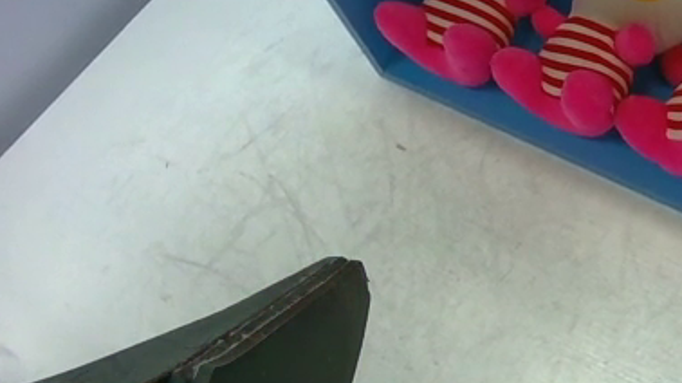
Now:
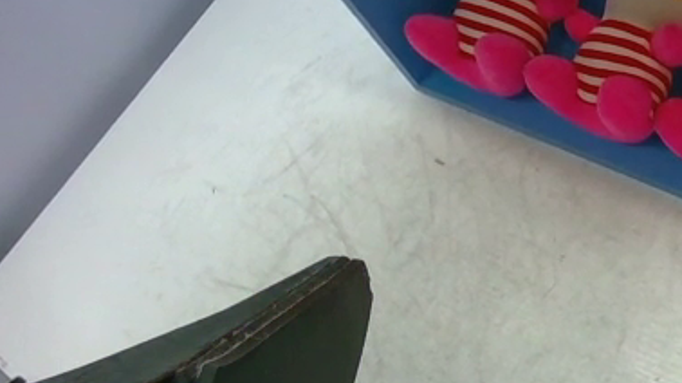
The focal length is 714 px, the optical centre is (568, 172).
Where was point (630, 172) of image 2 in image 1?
[588, 165]
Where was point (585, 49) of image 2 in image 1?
[551, 44]
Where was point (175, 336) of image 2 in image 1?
on the gripper
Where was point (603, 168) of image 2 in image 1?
[562, 161]
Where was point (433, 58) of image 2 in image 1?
[401, 45]
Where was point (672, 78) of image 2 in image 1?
[632, 76]
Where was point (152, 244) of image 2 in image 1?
[99, 217]
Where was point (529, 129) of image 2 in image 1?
[491, 119]
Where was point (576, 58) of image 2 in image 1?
[542, 52]
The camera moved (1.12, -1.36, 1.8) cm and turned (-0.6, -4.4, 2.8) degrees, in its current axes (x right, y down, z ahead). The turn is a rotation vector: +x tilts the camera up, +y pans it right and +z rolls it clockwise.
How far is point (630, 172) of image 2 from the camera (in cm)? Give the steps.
In image 1: (588, 165)
Lens distortion: small
Corrected for the turn = (588, 165) rotated by (0.6, 4.4, -2.8) degrees = (643, 155)
Parallax in y = 155 - 172 = -17 px
Pixels from centre = 155 - 172 = -17 px
Depth = (focal length * move down - pixels from centre * move ahead) / parallax = (714 * (-1.36) - (-17) * 1.8) / (-17) = (-971.04 - (-30.6)) / (-17) = -940.44 / (-17) = 55.3 cm
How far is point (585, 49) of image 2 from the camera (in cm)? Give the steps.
In image 1: (551, 44)
Lens distortion: small
Corrected for the turn = (551, 44) rotated by (0.6, 4.4, -2.8) degrees = (599, 36)
Parallax in x = 599 - 585 = 14 px
Pixels from centre = 599 - 568 = 31 px
Depth = (focal length * move right - pixels from centre * move ahead) / parallax = (714 * 1.12 - 31 * 1.8) / 14 = (799.68 - 55.8) / 14 = 743.88 / 14 = 53.1 cm
